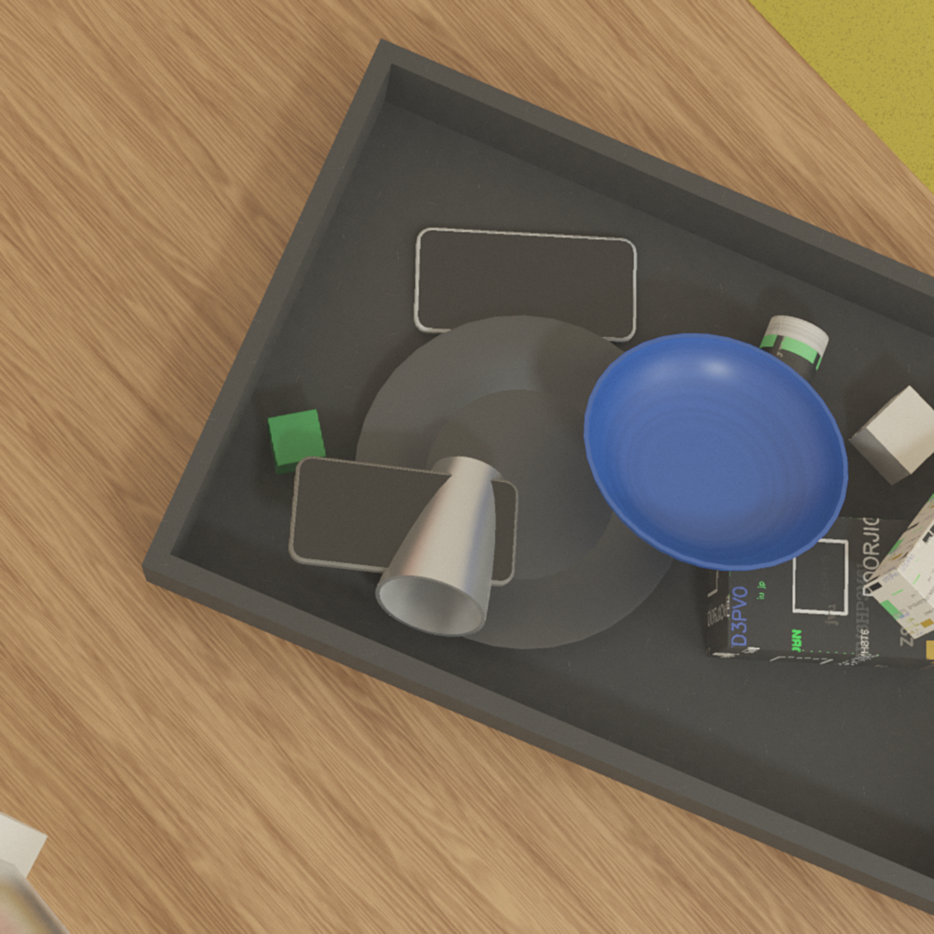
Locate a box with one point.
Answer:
(815, 605)

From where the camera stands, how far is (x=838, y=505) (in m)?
1.395

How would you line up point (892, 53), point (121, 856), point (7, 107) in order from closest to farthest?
point (121, 856) < point (7, 107) < point (892, 53)

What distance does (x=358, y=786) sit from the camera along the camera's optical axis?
1.432m

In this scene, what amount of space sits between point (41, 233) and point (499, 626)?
16.65 inches

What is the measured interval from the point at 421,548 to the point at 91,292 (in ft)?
1.011

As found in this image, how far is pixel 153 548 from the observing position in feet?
4.506

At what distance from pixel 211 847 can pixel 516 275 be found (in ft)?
1.478

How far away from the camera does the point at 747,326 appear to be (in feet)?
4.989

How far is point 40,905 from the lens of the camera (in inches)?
39.89

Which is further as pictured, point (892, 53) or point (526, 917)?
point (892, 53)

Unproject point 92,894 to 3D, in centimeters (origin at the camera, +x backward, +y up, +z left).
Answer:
(-140.1, -28.3, 24.8)

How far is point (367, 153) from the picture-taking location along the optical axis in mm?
1516

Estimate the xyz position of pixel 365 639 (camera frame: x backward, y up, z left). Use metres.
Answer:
(-1.377, -0.112, 0.066)

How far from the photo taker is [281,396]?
4.840ft

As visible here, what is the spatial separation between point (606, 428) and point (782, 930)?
365 millimetres

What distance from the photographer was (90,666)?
4.688 ft

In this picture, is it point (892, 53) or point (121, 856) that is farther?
point (892, 53)
